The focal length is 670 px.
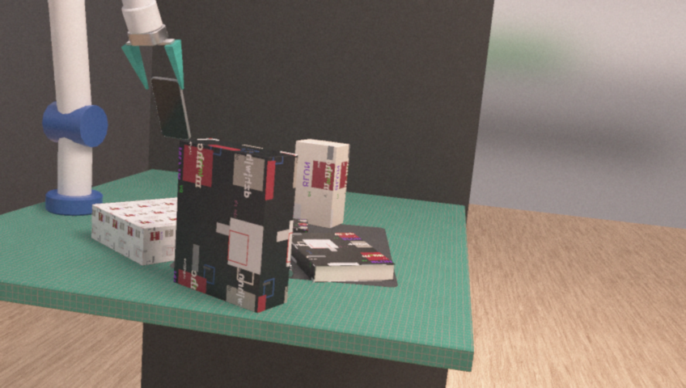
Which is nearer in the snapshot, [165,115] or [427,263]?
[427,263]

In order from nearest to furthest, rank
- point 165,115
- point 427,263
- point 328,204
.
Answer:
point 427,263 → point 328,204 → point 165,115

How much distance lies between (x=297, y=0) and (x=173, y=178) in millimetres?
557

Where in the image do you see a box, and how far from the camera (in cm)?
(235,221), 87.1 cm

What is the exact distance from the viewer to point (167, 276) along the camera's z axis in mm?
975

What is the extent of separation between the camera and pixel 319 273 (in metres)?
1.01

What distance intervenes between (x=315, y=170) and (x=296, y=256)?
0.30 metres

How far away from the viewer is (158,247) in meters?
1.03

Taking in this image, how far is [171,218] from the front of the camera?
1.08 meters

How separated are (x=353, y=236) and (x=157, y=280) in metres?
0.38

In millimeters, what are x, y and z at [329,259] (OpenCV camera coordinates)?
(-21, 102, 1040)

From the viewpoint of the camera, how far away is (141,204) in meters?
1.15

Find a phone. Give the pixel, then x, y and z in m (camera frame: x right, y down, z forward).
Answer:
(171,107), at (-0.401, -0.201, 1.568)

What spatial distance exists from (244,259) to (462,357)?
30.0 centimetres

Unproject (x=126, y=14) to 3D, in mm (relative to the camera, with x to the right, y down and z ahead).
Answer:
(-458, -379, 1421)

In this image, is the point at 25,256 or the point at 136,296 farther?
the point at 25,256

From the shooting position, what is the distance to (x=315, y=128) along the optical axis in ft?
5.76

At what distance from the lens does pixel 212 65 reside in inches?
69.74

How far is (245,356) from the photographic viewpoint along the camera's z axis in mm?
1898

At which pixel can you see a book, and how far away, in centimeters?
(339,258), 105.3 centimeters
